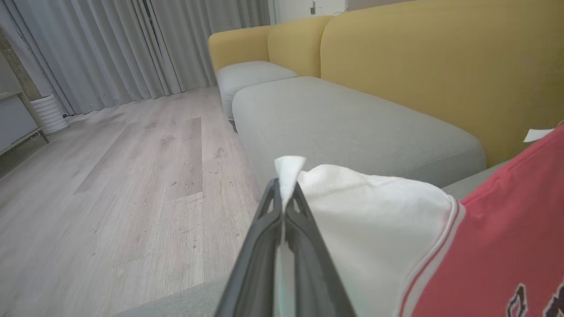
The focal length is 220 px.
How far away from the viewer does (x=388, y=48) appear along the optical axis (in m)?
0.84

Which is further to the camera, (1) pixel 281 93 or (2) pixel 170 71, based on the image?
(2) pixel 170 71

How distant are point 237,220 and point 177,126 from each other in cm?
138.6

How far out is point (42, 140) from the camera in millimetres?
2042

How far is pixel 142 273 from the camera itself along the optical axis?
70.5 centimetres

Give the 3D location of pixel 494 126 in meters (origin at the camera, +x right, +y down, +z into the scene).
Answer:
(0.575, -0.112, 0.556)

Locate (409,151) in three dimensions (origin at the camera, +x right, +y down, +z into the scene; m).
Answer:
(0.306, -0.039, 0.511)

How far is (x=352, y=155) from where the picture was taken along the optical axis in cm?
51.1

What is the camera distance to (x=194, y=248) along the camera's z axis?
30.25 inches

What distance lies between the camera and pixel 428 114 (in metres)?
0.73

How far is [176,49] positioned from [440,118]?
3196 mm

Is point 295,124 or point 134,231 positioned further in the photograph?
point 134,231

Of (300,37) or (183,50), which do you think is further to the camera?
(183,50)

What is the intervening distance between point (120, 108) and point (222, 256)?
9.576 feet

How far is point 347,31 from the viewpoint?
1.07 meters

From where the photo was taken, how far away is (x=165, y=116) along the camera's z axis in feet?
7.15

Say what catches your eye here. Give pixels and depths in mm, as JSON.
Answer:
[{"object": "sofa", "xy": [418, 65], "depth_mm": 730}, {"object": "curtains", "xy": [88, 53], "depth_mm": 2541}]

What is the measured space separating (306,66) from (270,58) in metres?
0.92
